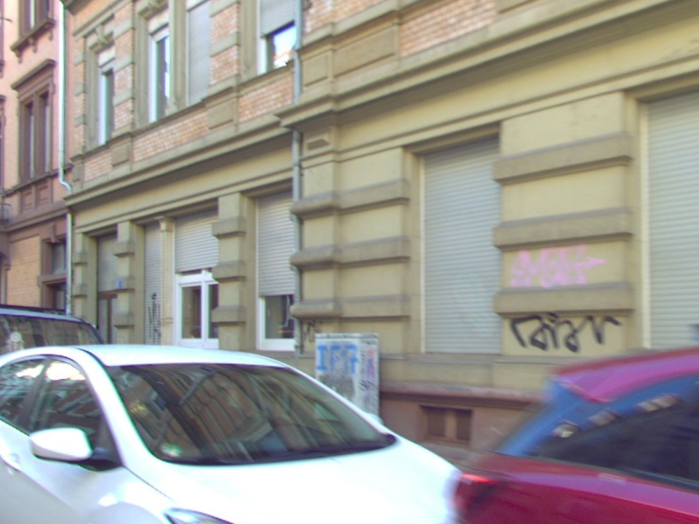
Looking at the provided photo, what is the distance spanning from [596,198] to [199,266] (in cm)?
774

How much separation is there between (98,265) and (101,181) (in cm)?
183

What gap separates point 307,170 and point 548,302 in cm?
407

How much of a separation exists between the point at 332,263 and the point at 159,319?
5.65 meters

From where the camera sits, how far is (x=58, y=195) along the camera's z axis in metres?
16.4

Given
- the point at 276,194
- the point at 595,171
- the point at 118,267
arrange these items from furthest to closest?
the point at 118,267
the point at 276,194
the point at 595,171

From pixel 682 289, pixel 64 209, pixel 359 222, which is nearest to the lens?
pixel 682 289

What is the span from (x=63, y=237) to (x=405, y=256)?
10.5 meters

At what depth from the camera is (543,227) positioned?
6514 mm

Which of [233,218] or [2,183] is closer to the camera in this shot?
[233,218]

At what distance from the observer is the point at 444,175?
26.2 feet

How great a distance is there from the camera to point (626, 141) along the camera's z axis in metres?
5.92

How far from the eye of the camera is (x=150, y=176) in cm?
1264

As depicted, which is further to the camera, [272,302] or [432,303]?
[272,302]

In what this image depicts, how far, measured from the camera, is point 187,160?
11780 millimetres

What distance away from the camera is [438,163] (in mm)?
8085

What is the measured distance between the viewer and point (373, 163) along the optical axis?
8.54 metres

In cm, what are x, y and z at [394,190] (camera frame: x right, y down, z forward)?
(54, -79, 811)

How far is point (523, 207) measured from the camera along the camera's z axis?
22.3 feet

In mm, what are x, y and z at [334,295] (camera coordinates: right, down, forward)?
(-169, 416, 8802)

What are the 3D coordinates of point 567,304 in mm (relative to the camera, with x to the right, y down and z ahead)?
(2036, 374, 6271)

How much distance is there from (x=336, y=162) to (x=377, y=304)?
6.37ft

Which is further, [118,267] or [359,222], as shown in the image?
[118,267]
